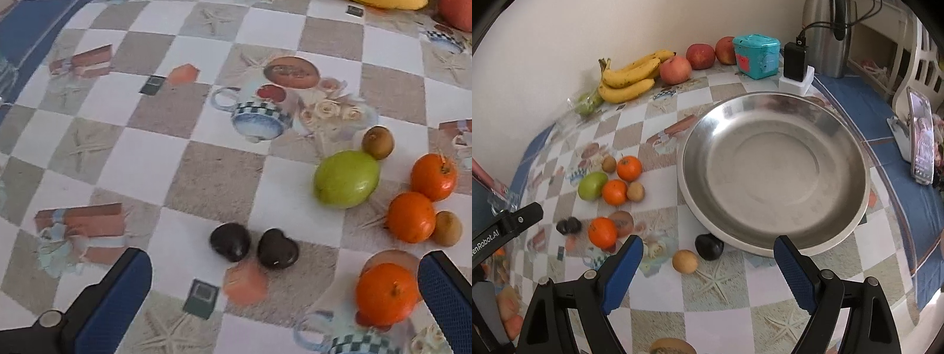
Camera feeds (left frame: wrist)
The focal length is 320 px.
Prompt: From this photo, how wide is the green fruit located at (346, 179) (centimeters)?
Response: About 4.6 centimeters across.

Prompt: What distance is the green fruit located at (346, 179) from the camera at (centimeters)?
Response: Roughly 20.8 centimeters from the viewpoint.

